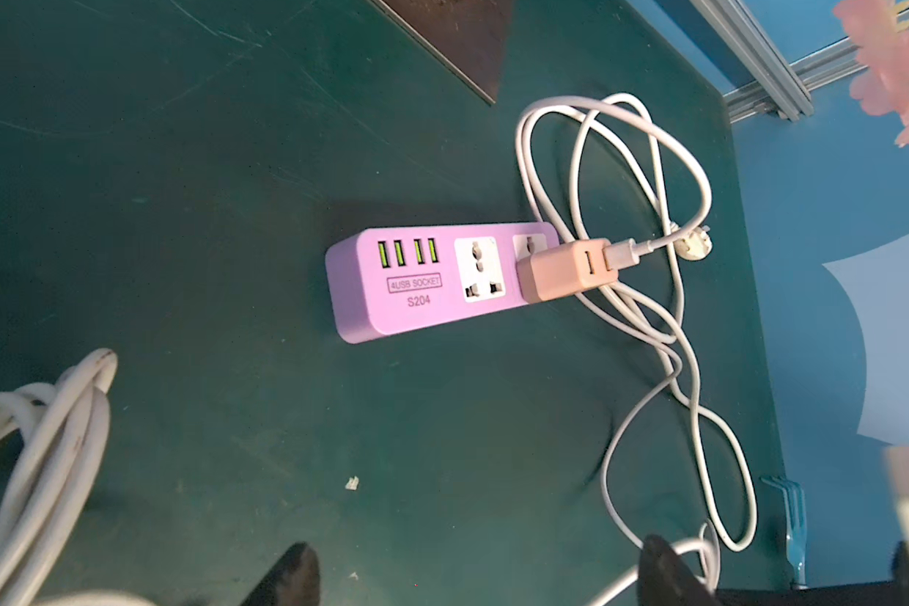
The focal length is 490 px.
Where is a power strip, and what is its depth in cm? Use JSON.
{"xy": [431, 282], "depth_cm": 25.0}
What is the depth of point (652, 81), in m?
0.560
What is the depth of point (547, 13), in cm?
43.0
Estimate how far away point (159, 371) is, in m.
0.190
